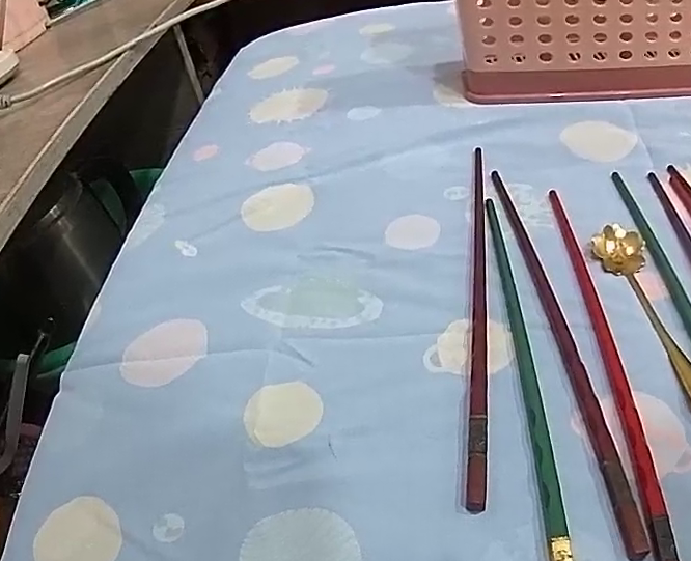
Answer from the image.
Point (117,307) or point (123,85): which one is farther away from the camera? point (123,85)
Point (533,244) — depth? 32.0 cm
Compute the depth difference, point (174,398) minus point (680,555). 10.5 cm
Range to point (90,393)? 30.8 cm
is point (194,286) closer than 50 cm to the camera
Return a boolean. true
